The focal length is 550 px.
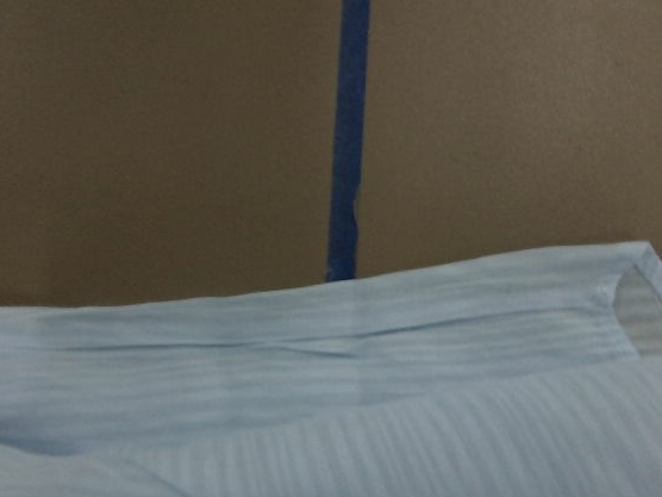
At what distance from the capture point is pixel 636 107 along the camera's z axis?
0.183 meters

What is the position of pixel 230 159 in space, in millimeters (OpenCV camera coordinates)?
(-35, -31, 193)

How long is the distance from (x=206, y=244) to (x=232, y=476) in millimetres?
75

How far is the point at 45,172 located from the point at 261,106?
0.262 ft

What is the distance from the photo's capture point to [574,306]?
17.2cm

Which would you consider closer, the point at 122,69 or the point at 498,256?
the point at 498,256

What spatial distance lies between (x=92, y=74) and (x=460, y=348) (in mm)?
161

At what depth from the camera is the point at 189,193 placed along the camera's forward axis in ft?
0.632

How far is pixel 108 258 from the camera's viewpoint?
0.631 feet

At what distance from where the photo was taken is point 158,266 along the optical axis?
0.191 meters

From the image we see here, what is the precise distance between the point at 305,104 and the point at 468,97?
0.185 feet

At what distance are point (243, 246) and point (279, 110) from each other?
0.049 meters

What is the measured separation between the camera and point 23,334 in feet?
0.603

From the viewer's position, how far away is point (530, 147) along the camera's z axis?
0.184m

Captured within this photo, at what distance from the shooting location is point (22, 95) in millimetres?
204

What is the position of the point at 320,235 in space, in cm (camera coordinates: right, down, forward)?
(-0.3, -0.4, 18.7)

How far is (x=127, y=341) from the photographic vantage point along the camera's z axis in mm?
182

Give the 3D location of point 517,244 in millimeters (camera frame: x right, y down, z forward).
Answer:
(62, -1, 180)

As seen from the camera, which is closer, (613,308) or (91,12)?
(613,308)

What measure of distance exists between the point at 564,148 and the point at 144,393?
15.9cm
